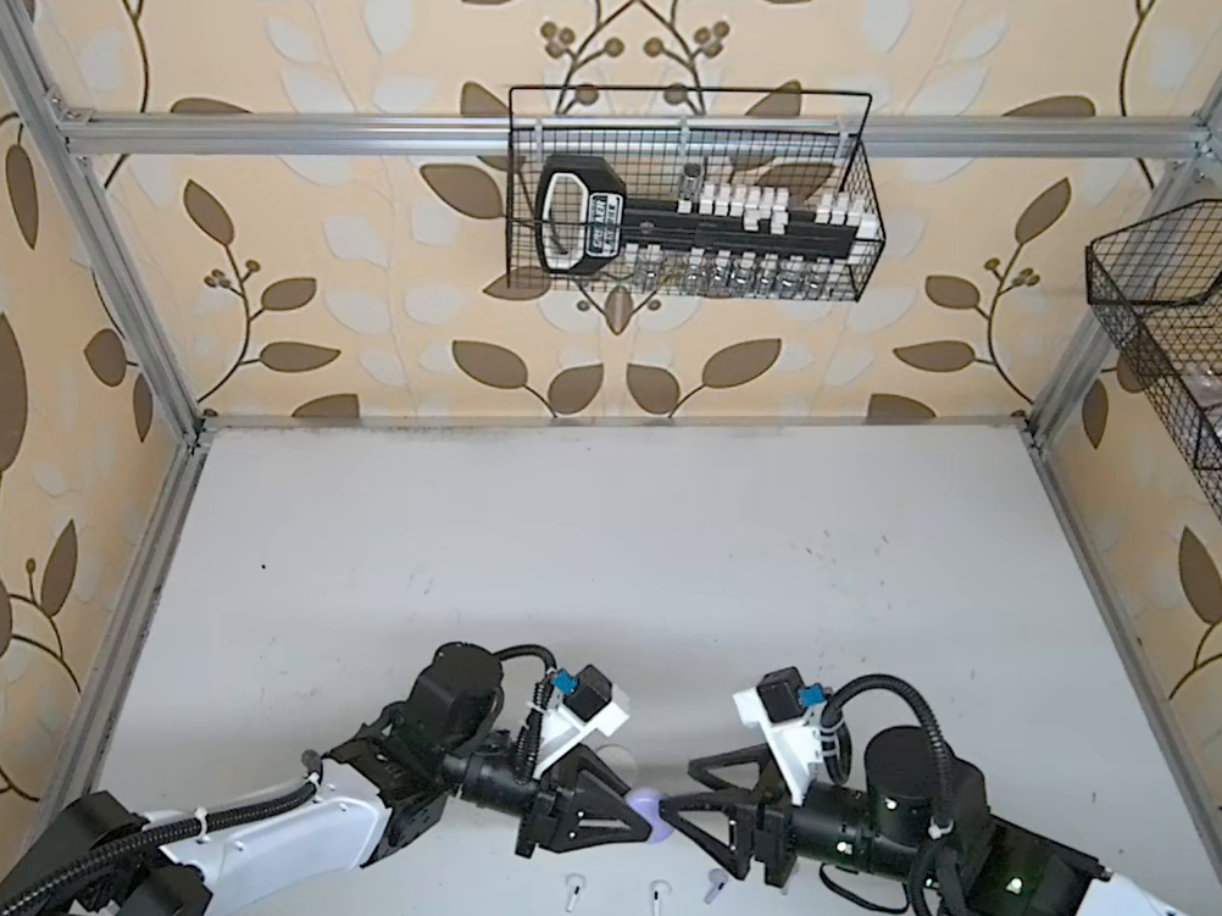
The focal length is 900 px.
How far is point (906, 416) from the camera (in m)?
1.260
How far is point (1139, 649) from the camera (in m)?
1.058
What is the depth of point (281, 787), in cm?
57.2
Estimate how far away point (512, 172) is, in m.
0.954
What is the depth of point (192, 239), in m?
1.043
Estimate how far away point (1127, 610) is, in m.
1.089
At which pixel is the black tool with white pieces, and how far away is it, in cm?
(588, 217), 84.7 cm
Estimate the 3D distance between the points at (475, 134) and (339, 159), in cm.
16.0
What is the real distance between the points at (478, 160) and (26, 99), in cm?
45.0
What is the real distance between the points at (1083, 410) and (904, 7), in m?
0.611
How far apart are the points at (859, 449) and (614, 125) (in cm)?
55.4
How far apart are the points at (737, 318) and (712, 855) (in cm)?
69.2
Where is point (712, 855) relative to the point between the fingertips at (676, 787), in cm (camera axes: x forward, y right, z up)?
-5.6, 2.0, -3.4
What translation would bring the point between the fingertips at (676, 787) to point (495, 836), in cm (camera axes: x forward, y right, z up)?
-2.4, -14.4, -3.1
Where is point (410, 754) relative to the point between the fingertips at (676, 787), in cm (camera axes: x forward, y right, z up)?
-3.9, -20.8, 3.7
